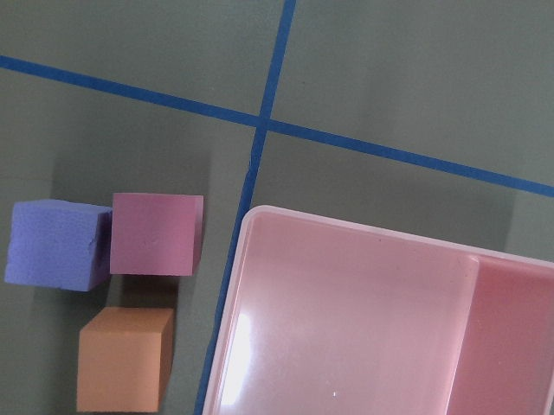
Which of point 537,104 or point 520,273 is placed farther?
point 537,104

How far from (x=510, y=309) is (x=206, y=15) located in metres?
0.362

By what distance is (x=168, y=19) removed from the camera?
1.124ft

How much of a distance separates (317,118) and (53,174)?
0.766 ft

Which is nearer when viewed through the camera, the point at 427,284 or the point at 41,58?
the point at 41,58

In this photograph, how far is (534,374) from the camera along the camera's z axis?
1.007 feet

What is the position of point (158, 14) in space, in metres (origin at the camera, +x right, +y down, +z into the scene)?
(-0.102, -0.164, 0.342)

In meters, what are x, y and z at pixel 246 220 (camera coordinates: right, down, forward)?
(-0.020, 0.010, 0.258)

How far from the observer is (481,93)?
376 mm

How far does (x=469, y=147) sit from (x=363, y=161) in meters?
0.104

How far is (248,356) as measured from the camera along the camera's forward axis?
0.363m

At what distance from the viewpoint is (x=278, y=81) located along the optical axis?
0.355 m

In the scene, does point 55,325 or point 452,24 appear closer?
point 55,325

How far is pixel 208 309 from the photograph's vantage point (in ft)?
1.180

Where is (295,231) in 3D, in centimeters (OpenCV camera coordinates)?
(1.6, 2.3, 36.2)

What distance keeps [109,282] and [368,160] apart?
0.255 m

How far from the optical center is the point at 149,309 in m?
0.350

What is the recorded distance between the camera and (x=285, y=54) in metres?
0.355

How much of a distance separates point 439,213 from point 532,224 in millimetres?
96

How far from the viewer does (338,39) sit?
1.178ft
